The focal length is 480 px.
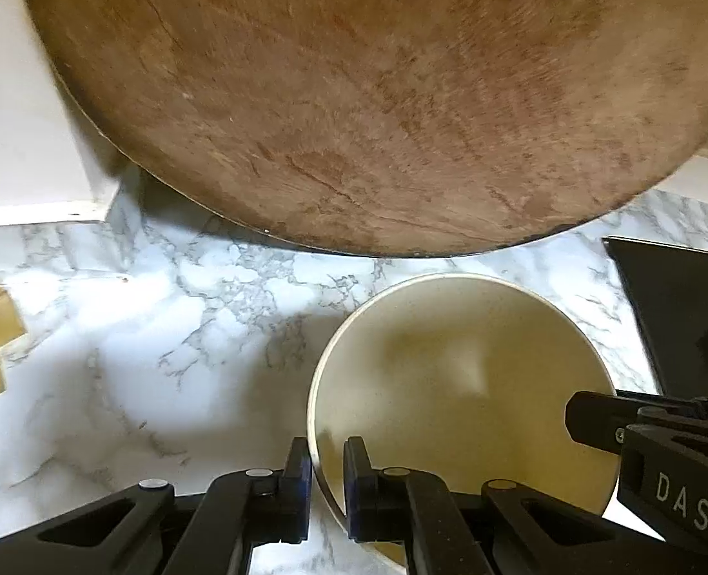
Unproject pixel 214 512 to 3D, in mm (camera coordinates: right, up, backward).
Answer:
(-25, -41, -78)

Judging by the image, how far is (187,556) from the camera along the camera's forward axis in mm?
63

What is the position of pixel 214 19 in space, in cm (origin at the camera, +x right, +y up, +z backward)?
(-5.6, 11.3, -17.3)

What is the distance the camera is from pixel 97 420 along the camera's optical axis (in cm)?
22.9

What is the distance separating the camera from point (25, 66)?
17.8 cm

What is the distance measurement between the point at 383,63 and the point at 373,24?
0.068 feet

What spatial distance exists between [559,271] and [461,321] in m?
0.172

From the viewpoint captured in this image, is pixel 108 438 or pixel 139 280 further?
pixel 139 280

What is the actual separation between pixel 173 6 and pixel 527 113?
6.93 inches

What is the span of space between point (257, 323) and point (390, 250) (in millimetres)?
97

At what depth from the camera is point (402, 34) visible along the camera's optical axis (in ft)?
0.624

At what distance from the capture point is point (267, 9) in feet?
0.571

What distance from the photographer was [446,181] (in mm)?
267

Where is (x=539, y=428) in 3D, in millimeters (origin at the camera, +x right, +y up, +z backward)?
(79, -58, -187)

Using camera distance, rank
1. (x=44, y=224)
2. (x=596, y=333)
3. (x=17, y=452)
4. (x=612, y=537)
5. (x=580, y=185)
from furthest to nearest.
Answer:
(x=596, y=333)
(x=580, y=185)
(x=44, y=224)
(x=17, y=452)
(x=612, y=537)

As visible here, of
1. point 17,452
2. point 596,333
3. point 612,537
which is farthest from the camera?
point 596,333

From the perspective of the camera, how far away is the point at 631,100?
221mm

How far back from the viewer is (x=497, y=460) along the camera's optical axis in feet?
0.632

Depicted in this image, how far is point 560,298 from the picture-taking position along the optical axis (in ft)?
1.035

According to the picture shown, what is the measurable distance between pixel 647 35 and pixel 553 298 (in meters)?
0.187

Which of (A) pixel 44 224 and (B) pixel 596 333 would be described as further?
(B) pixel 596 333

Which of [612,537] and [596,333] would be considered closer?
[612,537]

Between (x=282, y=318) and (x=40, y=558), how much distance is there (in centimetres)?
23.0
